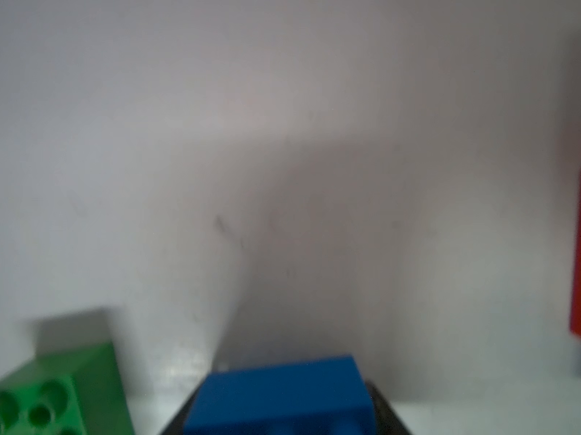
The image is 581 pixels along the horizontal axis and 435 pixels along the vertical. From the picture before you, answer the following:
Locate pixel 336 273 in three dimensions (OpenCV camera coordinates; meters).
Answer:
(0.018, 0.021, 0.098)

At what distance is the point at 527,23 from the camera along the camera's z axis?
0.310ft

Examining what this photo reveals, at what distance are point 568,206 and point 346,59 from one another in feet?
0.34

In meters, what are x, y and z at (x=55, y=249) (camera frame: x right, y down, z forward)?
(-0.089, 0.012, 0.092)

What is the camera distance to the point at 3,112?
0.09 m

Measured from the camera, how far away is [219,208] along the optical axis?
0.09 m

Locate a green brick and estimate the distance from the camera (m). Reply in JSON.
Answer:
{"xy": [51, 391], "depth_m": 0.079}

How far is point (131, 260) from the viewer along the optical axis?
94mm

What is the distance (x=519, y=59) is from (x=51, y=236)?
0.19 meters

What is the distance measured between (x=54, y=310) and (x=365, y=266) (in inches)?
4.82

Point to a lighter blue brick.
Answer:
(278, 391)

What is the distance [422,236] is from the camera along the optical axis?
0.10 m

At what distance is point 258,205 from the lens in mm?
95

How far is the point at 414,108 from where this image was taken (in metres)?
0.10

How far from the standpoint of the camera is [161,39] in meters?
0.09

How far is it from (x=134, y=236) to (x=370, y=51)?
112mm
